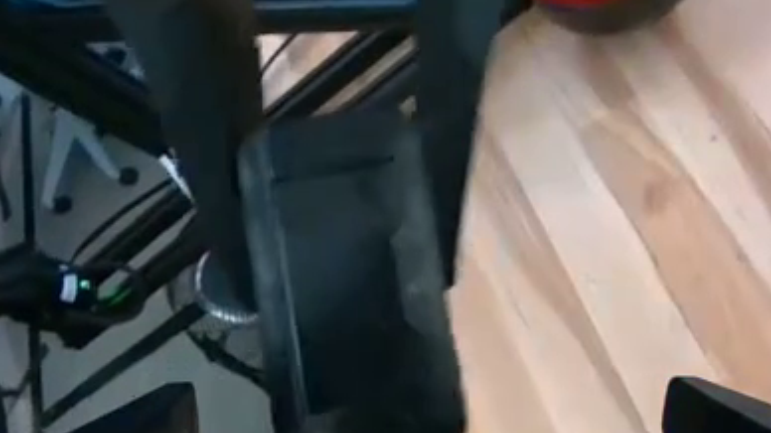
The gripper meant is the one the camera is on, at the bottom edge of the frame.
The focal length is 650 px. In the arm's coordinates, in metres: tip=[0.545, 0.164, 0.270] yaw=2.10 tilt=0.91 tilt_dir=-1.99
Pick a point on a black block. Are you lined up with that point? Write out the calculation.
Black block: pixel (348, 292)
Spot straight below the gripper: (449, 416)
Error right in the picture: about -0.004 m
Error up in the picture: about 0.017 m
Picture right, in the arm's axes = (cos(yaw), sin(yaw)) = (cos(2.10), sin(2.10)) = (-0.505, 0.863)
Picture up, in the arm's axes = (-sin(yaw), cos(yaw)) = (-0.863, -0.505)
Move = error right * picture right + error up * picture up = -0.004 * (-0.505, 0.863) + 0.017 * (-0.863, -0.505) = (-0.013, -0.012) m
New position = tip + move = (0.545, 0.164) + (-0.013, -0.012) = (0.532, 0.152) m
Length of the move = sqrt((-0.013)^2 + (-0.012)^2) = 0.018 m
Lined up (within 0.02 m)? 0.018 < 0.02, so yes
